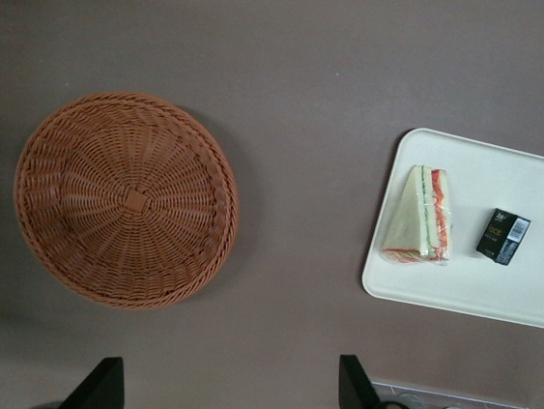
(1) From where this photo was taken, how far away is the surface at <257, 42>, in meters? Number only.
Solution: 0.511
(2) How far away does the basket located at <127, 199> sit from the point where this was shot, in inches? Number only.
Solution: 21.2
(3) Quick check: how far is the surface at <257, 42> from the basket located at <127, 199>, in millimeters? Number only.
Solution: 284
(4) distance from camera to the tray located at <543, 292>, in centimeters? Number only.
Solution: 59.5
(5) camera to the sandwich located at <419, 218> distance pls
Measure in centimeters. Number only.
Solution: 48.8
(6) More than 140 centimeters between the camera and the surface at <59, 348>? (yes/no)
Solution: No.
